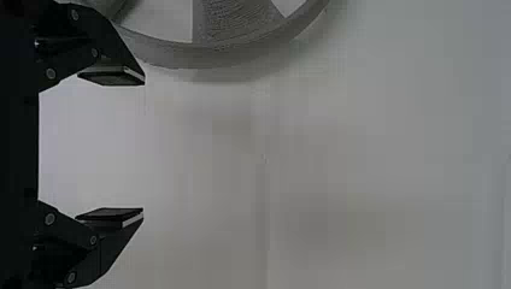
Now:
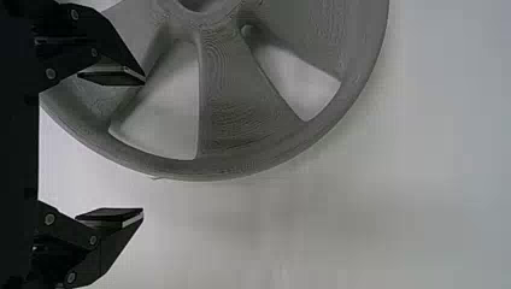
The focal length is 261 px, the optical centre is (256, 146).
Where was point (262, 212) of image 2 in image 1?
[252, 107]
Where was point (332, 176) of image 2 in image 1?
[314, 74]
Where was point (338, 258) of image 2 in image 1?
[321, 149]
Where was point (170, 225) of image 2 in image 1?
[167, 119]
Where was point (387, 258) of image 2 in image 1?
[365, 149]
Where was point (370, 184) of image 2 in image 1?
[348, 82]
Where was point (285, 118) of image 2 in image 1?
[270, 14]
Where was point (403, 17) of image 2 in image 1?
out of view
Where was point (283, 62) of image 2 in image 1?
out of view
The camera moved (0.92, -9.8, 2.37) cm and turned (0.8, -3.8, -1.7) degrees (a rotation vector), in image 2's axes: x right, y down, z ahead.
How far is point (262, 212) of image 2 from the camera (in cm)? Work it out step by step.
Match in image 1: (252, 107)
Lens distortion: small
Without the rotation = (252, 107) rotated by (-0.8, 3.8, 1.7) degrees = (270, 111)
Parallax in y = 111 − 212 = -101 px
Pixels from centre = 111 − 146 = -35 px
Depth = (focal length × move down − pixels from centre × move ahead) / parallax = (261 × (-9.8) − (-35) × 2.37) / (-101) = (-2557.8 − (-82.95)) / (-101) = -2474.85 / (-101) = 24.5 cm
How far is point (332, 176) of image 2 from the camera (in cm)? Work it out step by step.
Match in image 1: (314, 74)
Lens distortion: small
Without the rotation = (314, 74) rotated by (-0.8, 3.8, 1.7) degrees = (334, 79)
Parallax in y = 79 − 176 = -97 px
Pixels from centre = 79 − 146 = -67 px
Depth = (focal length × move down − pixels from centre × move ahead) / parallax = (261 × (-9.8) − (-67) × 2.37) / (-97) = (-2557.8 − (-158.79)) / (-97) = -2399.01 / (-97) = 24.7 cm
